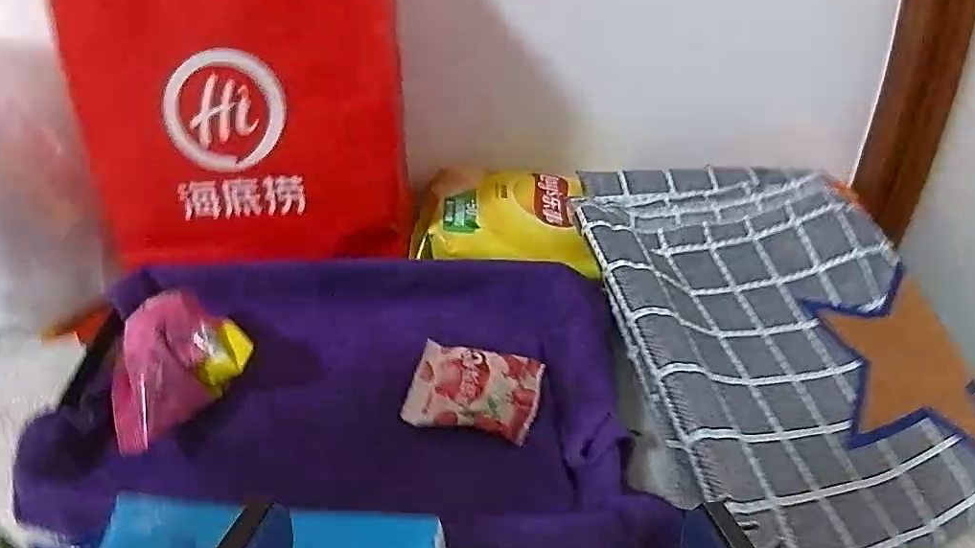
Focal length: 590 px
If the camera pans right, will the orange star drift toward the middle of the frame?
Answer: yes
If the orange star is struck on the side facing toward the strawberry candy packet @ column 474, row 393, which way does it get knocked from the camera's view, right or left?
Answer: right
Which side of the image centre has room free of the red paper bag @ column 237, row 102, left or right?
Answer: right
